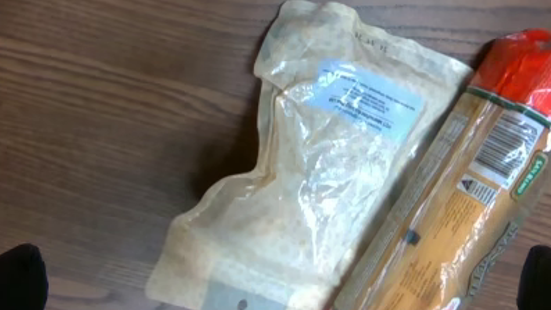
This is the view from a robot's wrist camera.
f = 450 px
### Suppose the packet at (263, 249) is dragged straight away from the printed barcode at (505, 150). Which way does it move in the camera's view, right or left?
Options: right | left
left

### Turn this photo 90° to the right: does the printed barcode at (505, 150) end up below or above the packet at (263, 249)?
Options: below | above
below

